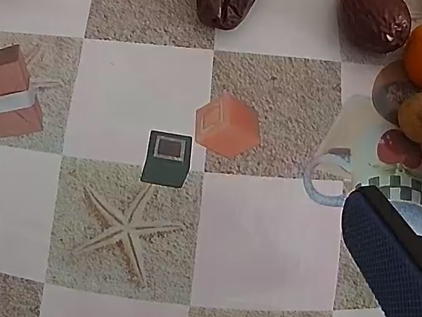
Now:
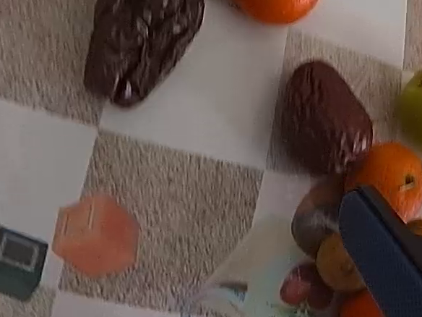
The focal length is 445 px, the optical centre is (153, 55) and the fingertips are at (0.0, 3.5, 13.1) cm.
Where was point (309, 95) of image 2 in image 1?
out of view
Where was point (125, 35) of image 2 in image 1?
out of view
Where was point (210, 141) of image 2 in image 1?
[296, 46]
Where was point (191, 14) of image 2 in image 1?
out of view
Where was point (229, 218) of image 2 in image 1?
[323, 101]
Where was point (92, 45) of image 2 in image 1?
out of view
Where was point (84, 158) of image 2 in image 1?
[208, 73]
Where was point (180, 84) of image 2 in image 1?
[264, 11]
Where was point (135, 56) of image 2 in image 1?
out of view
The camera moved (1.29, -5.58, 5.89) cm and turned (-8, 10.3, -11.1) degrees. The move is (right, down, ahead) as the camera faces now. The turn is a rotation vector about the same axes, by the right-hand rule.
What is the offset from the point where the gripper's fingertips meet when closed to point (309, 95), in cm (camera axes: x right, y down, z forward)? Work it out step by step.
Match in image 1: out of view, so can't triangulate
Estimated depth ≈ 15.0 cm
Right of the camera ≈ 5.5 cm
Down from the camera ≈ 1.4 cm
From the fingertips = (right, down, depth) − fingertips = (5.5, 1.4, 15.0) − (0.0, 3.5, 13.1) = (5.5, -2.1, 1.9) cm
Between the fingers? no
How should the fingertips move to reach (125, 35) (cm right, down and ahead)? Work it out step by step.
Match in image 1: out of view, so can't triangulate
Estimated depth ≈ 14.0 cm
Right of the camera = (x − centre x) × depth ÷ focal length = (125 − 153) × 14.0 ÷ 445 = -0.9 cm
Down from the camera = (y − centre y) × depth ÷ focal length = (35 − 55) × 14.0 ÷ 445 = -0.6 cm
From the fingertips = (right, down, depth) − fingertips = (-0.9, -0.6, 14.0) − (0.0, 3.5, 13.1) = (-0.9, -4.1, 0.9) cm
Between the fingers? no
